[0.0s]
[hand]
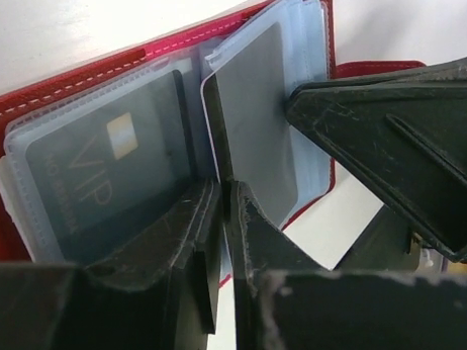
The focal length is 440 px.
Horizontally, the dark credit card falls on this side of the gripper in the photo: left
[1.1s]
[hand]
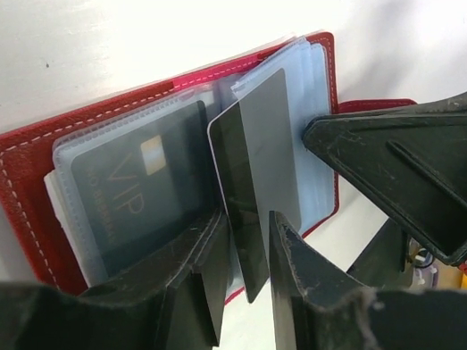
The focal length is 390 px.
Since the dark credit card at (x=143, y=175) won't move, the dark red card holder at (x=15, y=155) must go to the right in the image to meet it.
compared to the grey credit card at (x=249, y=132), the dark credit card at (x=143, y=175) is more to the left in this shot.
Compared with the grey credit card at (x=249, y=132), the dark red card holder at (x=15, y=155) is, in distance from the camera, closer.
